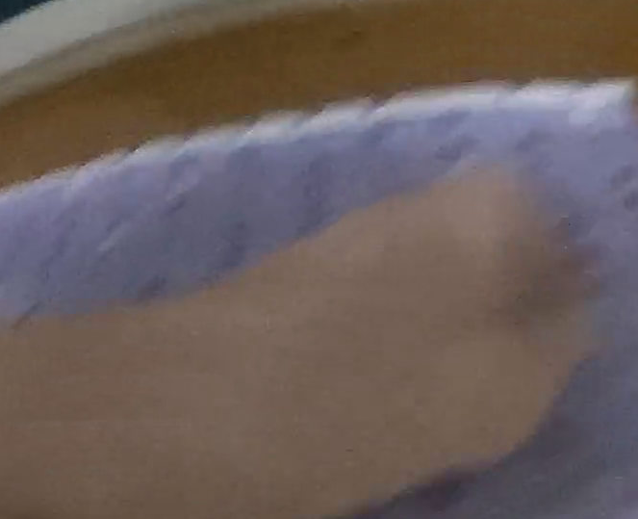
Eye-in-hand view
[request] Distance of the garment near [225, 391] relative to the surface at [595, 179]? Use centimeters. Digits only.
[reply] 21.7
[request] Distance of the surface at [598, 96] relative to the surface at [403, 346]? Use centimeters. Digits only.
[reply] 22.1
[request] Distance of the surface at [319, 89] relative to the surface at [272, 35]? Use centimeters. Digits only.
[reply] 4.4
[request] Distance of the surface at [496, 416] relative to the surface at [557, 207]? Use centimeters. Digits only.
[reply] 12.3
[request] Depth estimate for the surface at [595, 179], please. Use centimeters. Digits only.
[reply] 29.2
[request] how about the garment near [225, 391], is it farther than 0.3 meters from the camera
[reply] No.
